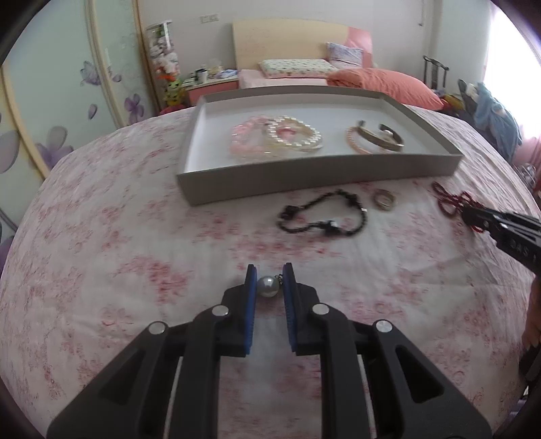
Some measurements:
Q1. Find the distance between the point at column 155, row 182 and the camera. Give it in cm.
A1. 19.1 centimeters.

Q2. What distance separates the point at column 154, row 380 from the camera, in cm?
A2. 3.9 centimeters.

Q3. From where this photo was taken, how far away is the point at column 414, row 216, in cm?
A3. 15.3 centimeters.

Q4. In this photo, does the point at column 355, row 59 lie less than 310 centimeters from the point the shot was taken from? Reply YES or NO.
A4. YES.

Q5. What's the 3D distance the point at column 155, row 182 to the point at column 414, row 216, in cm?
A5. 25.5 centimeters.

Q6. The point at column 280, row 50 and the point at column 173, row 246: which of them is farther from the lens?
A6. The point at column 280, row 50.

